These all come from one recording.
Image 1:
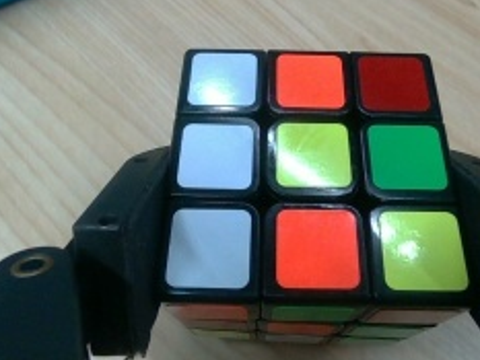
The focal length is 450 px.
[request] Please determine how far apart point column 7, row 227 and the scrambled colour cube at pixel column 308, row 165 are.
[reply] 11.8 cm
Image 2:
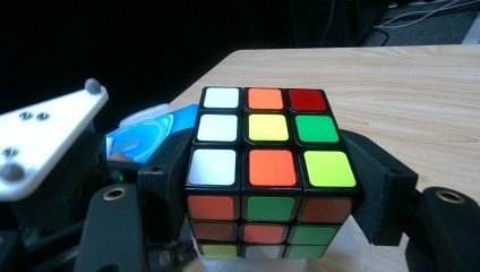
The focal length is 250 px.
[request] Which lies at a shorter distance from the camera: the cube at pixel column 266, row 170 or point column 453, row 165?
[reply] the cube at pixel column 266, row 170
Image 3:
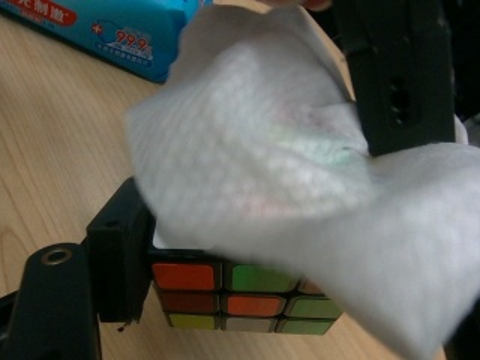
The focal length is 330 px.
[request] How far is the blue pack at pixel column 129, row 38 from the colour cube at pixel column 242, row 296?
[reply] 19.4 cm
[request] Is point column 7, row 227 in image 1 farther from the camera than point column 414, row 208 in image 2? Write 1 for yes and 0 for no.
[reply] 1
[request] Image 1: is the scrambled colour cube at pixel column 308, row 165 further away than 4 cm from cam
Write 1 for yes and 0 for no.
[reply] 1
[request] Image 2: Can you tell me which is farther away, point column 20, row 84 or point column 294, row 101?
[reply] point column 20, row 84
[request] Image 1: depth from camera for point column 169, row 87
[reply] 17.8 cm
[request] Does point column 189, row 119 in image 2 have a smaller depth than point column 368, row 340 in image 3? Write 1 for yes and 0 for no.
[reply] 0
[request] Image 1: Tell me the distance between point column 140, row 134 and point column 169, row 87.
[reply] 2.4 cm
